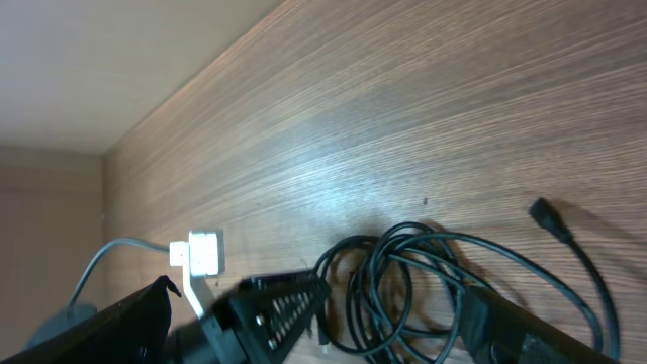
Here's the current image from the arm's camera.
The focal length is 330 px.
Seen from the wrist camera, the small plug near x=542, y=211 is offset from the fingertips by 0.165 m right.
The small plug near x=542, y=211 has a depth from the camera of 0.242 m.
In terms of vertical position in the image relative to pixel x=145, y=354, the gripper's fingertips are further up.
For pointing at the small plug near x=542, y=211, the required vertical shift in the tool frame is down.
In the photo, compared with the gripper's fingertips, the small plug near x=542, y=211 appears higher.
